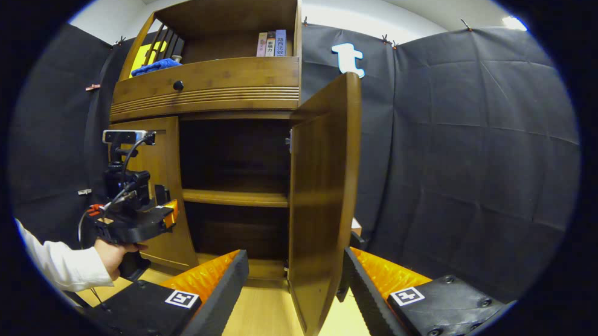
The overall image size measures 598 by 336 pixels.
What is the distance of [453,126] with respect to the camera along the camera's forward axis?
65.9 cm

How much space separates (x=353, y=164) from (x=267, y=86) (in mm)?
331

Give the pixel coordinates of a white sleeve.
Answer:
(60, 263)

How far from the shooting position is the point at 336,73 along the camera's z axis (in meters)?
0.906

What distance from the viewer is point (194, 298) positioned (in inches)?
2.43

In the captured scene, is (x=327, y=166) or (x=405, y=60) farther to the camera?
(x=405, y=60)

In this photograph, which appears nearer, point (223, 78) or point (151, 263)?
point (223, 78)

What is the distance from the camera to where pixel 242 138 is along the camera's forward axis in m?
0.775

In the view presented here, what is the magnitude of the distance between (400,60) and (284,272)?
1.388 m

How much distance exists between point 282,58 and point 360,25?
3.393 feet

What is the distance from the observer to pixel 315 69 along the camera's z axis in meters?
0.890

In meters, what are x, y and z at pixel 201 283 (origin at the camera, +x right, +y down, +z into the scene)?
(-0.058, 0.079, 0.085)

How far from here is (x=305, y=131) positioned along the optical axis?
0.270 meters

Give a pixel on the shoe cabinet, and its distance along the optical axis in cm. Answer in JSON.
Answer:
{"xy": [207, 95], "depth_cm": 36.9}

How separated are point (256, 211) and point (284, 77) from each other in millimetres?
651

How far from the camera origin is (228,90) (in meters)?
0.373

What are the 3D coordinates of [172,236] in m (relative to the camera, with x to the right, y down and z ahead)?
(-0.351, 0.219, 0.425)

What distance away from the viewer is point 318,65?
34.98 inches

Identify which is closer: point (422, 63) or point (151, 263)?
point (151, 263)
